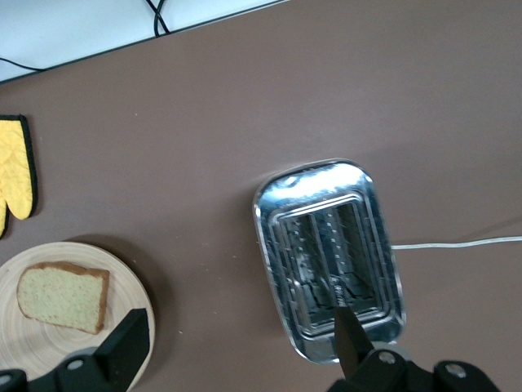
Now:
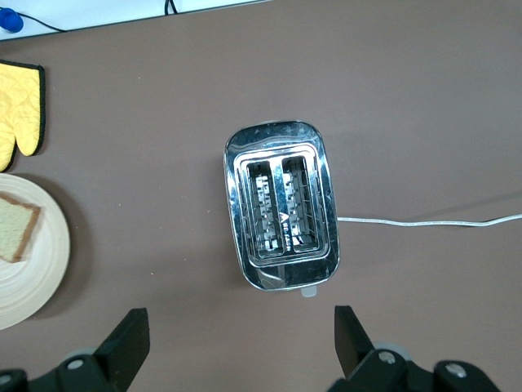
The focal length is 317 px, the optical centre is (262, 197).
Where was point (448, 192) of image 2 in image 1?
[503, 203]
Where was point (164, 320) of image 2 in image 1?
[200, 381]
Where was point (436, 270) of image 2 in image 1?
[498, 292]
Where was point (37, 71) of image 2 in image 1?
[18, 122]
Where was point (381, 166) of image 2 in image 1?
[424, 182]
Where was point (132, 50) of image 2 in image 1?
[123, 82]
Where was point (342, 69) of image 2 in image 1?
[368, 76]
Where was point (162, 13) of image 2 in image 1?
[152, 35]
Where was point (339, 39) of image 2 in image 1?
[361, 40]
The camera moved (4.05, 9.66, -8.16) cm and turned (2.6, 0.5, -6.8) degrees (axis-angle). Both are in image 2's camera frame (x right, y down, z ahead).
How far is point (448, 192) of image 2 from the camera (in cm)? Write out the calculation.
Same point in image 1: (503, 203)
Lens distortion: small
Corrected for the turn = (503, 203) rotated by (-2.6, -0.5, 6.8) degrees = (496, 246)
Parallax in y = 246 - 192 = 54 px
Pixels from centre = 246 - 197 = 49 px
Depth = (focal length × move down - pixels from centre × move ahead) / parallax = (317 × 9.66 - 49 × (-8.16)) / 54 = (3062.22 - (-399.84)) / 54 = 3462.06 / 54 = 64.1 cm
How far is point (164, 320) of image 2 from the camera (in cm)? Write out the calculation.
Same point in image 1: (200, 381)
Lens distortion: small
Corrected for the turn = (200, 381) rotated by (-2.6, -0.5, 6.8) degrees = (173, 392)
Parallax in y = 392 - 320 = 72 px
Pixels from centre = 392 - 197 = 195 px
Depth = (focal length × move down - pixels from centre × move ahead) / parallax = (317 × 9.66 - 195 × (-8.16)) / 72 = (3062.22 - (-1591.2)) / 72 = 4653.42 / 72 = 64.6 cm
